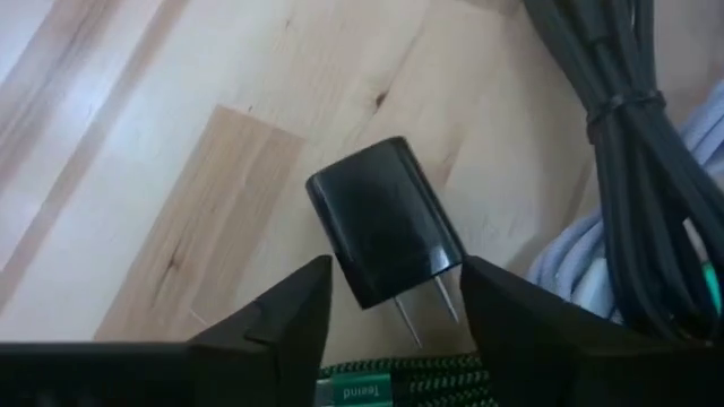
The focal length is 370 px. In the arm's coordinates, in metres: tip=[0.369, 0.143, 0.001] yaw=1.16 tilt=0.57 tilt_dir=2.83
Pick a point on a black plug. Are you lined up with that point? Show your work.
Black plug: at (385, 221)
Going straight down, the gripper lands at: (399, 269)
Offset right in the picture ~ -0.004 m
Offset up in the picture ~ 0.014 m
Picture right, in the arm's axes = (cos(yaw), sin(yaw)) = (cos(1.16), sin(1.16)) = (0.399, 0.917)
Picture up, in the arm's axes = (-sin(yaw), cos(yaw)) = (-0.917, 0.399)
Move = offset right * picture right + offset up * picture up = -0.004 * (0.399, 0.917) + 0.014 * (-0.917, 0.399) = (-0.014, 0.002) m
Goal = tip + move = (0.369, 0.143) + (-0.014, 0.002) = (0.355, 0.145) m
Length of the move = sqrt((-0.014)**2 + 0.002**2) = 0.014 m
Lined up (within 0.02 m)? 0.014 < 0.02, so yes
